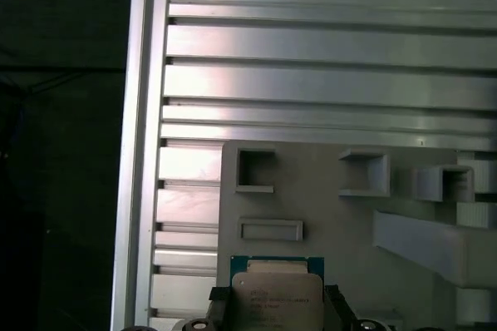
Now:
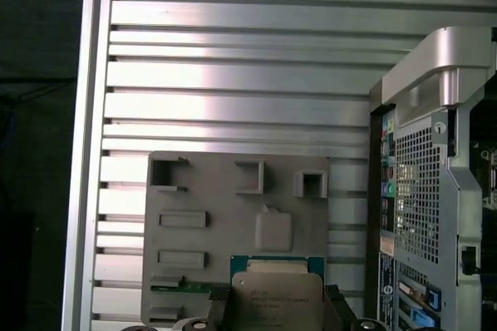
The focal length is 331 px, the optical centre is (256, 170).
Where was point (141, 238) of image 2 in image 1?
[213, 254]
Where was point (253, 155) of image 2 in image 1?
[362, 146]
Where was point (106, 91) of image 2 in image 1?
[165, 63]
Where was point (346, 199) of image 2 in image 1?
[476, 203]
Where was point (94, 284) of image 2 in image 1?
[150, 314]
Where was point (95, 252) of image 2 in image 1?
[152, 271]
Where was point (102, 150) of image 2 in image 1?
[160, 139]
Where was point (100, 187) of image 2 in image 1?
[157, 186]
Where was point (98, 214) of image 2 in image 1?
[155, 222]
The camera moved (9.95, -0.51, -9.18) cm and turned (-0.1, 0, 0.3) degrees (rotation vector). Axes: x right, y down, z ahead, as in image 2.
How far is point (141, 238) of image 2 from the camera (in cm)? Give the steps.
Same point in image 1: (213, 254)
Lens distortion: small
With the camera's turn undone = (213, 254) rotated by (0.1, 0, -0.3) degrees = (213, 254)
Disparity in x = 213 − 141 = 72 px
Pixels from centre = 213 − 256 = -43 px
Depth = (focal length × move right − pixels from centre × move ahead) / disparity = (331 × 9.95 − (-43) × (-9.18)) / 72 = (3293.45 − 394.74) / 72 = 2898.71 / 72 = 40.3 cm
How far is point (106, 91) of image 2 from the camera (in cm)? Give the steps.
Same point in image 1: (165, 63)
Lens distortion: small
With the camera's turn undone = (165, 63) rotated by (0.1, 0, -0.3) degrees = (164, 63)
Disparity in x = 164 − 106 = 58 px
Pixels from centre = 164 − 256 = -92 px
Depth = (focal length × move right − pixels from centre × move ahead) / disparity = (331 × 9.95 − (-92) × (-9.18)) / 58 = (3293.45 − 844.56) / 58 = 2448.89 / 58 = 42.2 cm
